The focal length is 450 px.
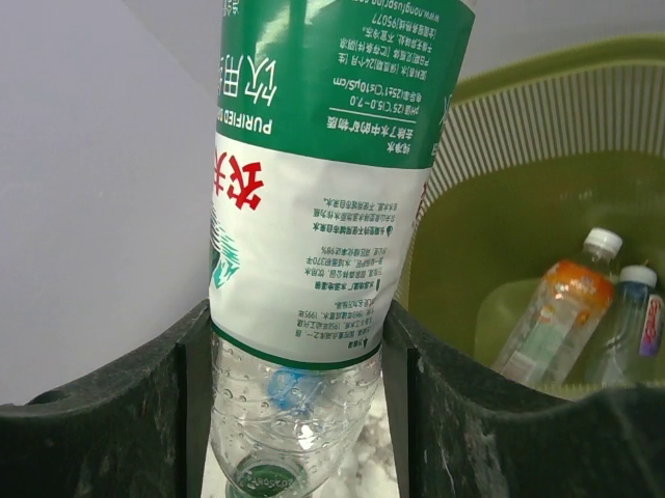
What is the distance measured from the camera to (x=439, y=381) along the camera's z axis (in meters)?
0.081

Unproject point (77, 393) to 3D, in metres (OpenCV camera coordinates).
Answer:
(-0.043, 0.024, 0.074)

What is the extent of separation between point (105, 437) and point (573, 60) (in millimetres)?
385

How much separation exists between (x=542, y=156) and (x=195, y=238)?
61.5cm

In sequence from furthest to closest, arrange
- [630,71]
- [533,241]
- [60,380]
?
[60,380] > [533,241] > [630,71]

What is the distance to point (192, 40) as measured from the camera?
673 mm

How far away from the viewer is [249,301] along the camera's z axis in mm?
111

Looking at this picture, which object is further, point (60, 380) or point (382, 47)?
point (60, 380)

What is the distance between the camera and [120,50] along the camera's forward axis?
0.665 m

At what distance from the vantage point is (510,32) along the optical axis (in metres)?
0.378

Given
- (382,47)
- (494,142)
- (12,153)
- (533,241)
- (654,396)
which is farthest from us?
(12,153)

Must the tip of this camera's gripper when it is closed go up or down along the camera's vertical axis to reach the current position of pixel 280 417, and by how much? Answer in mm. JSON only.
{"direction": "down", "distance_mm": 29}

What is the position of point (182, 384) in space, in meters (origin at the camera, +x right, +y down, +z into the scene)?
(-0.033, 0.030, 0.097)

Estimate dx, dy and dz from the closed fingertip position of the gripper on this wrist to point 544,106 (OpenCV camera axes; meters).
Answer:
(0.184, -0.136, 0.222)

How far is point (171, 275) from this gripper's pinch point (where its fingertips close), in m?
0.720

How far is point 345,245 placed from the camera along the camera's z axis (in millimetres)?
105

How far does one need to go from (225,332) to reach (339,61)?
0.073 metres

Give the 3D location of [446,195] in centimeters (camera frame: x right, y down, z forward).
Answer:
(11.1, -5.2, 44.5)

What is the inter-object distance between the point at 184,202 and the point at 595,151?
2.098 feet

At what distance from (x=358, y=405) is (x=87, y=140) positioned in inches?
26.55

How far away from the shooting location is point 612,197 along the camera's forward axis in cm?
41.5

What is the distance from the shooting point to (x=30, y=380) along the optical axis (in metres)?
0.671

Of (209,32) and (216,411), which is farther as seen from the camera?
(209,32)

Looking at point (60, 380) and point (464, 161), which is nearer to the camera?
point (464, 161)

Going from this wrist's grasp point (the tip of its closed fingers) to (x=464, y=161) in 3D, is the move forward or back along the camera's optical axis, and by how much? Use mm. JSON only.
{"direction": "forward", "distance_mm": 276}

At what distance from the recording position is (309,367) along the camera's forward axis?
0.118 m

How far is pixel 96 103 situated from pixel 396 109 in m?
0.695
